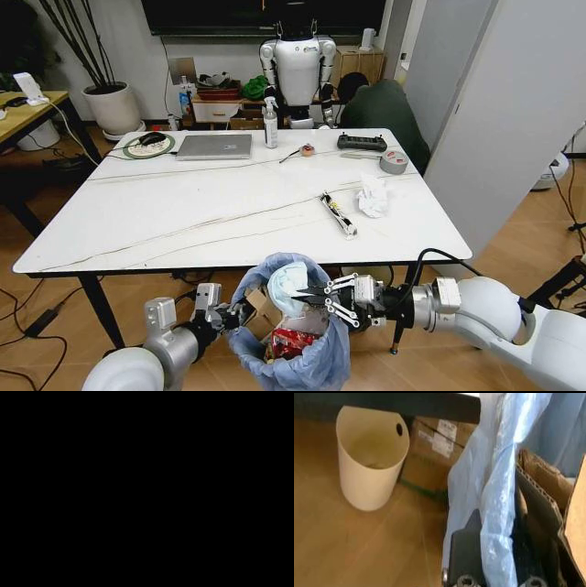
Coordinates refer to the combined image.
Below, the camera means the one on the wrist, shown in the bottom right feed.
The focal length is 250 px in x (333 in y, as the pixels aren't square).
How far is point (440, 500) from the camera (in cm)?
109.7
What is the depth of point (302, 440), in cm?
93.4
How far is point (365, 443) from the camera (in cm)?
94.7
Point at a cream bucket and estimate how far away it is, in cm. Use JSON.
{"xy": [371, 454], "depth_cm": 97.4}
